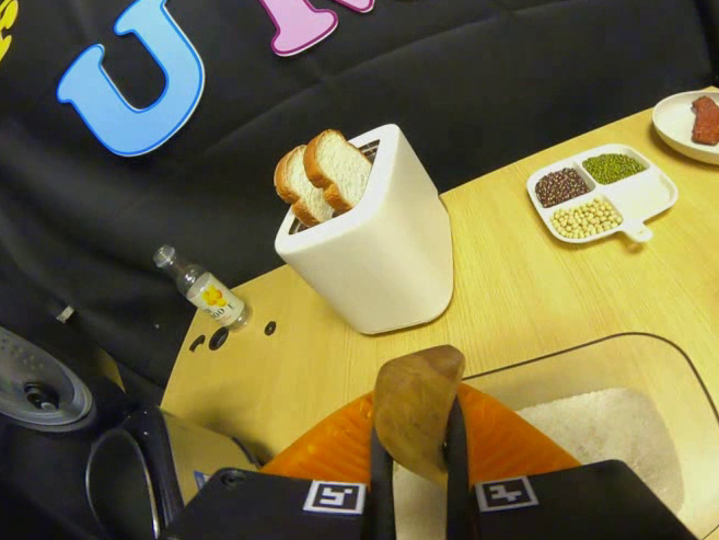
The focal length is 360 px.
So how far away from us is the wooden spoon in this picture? I can't see the wooden spoon here.
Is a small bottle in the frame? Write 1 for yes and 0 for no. 1
